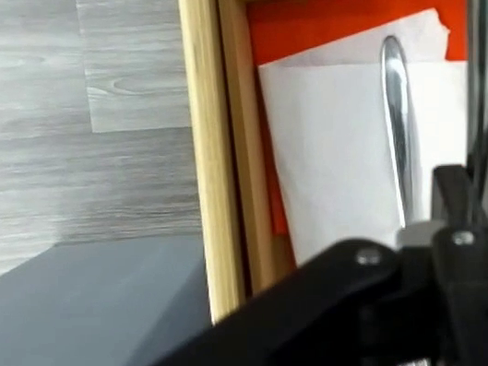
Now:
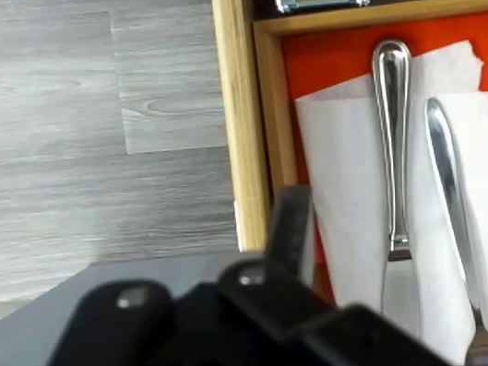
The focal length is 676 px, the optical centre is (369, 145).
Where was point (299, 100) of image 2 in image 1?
[263, 66]
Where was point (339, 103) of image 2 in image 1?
[304, 71]
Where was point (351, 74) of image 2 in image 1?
[317, 41]
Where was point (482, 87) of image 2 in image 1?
[447, 56]
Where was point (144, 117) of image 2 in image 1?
[110, 95]
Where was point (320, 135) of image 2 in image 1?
[284, 103]
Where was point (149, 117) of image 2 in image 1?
[116, 95]
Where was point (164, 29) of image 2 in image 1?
[132, 6]
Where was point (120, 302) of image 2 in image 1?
on the gripper
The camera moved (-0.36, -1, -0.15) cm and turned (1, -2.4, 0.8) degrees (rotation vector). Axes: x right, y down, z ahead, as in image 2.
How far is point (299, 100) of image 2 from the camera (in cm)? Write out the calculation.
Same point in image 1: (263, 66)
Lens distortion: small
Without the rotation = (263, 66) rotated by (-1, 2.4, -0.8) degrees = (291, 80)
Disparity in y = 80 - 100 = -20 px
Pixels from centre = 80 - 145 = -65 px
Depth = (focal length * move down - pixels from centre * move ahead) / disparity = (676 * (-1) - (-65) * (-0.15)) / (-20) = (-676 - 9.75) / (-20) = -685.75 / (-20) = 34.3 cm
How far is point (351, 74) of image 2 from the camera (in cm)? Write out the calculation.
Same point in image 1: (317, 41)
Lens distortion: small
Without the rotation = (317, 41) rotated by (-1, 2.4, -0.8) degrees = (344, 54)
Disparity in y = 54 - 74 = -20 px
Pixels from centre = 54 - 145 = -91 px
Depth = (focal length * move down - pixels from centre * move ahead) / disparity = (676 * (-1) - (-91) * (-0.15)) / (-20) = (-676 - 13.65) / (-20) = -689.65 / (-20) = 34.5 cm
